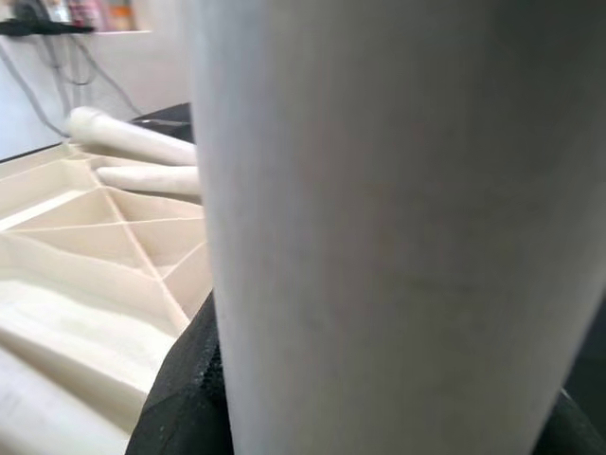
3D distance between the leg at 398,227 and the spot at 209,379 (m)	0.039
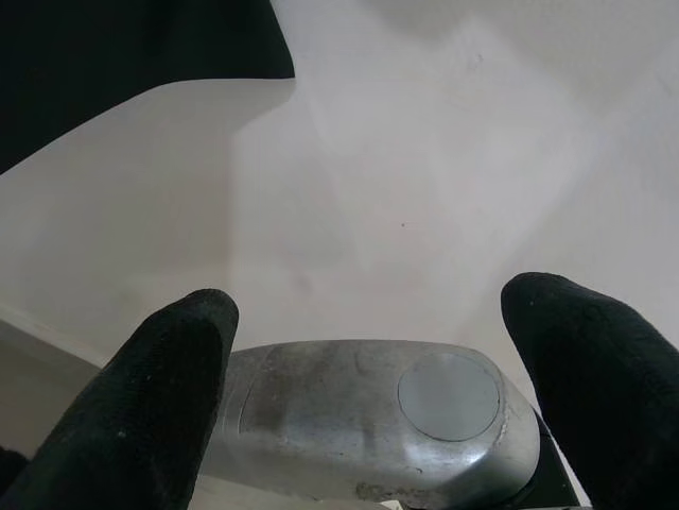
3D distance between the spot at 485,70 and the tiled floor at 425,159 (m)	0.078
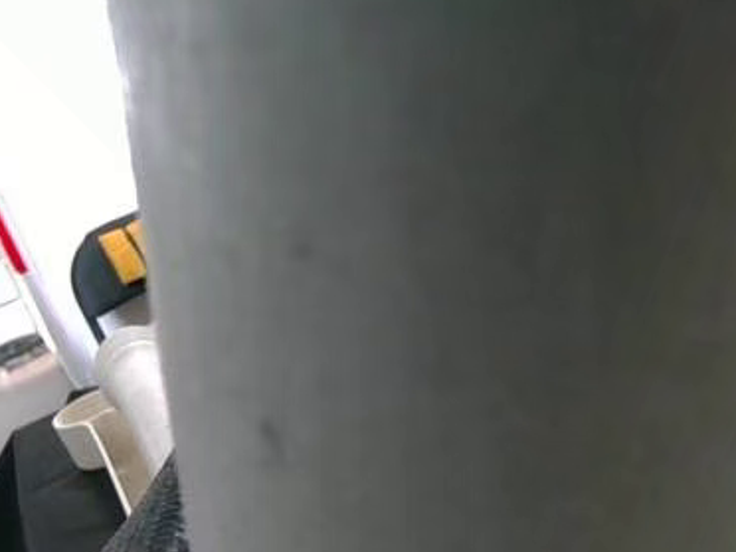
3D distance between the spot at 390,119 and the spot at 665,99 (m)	0.016
